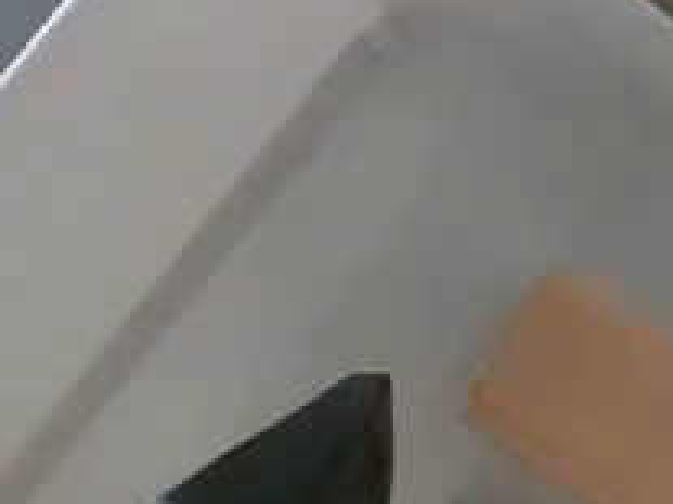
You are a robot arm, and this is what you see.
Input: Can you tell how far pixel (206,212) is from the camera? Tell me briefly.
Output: Roughly 21.1 cm from the viewpoint.
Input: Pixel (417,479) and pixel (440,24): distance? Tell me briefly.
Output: Somewhere around 8.9 cm.
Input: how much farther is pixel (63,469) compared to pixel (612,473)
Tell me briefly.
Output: Estimated 5.5 cm.
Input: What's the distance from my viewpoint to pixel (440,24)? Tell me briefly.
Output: Maybe 20.9 cm.
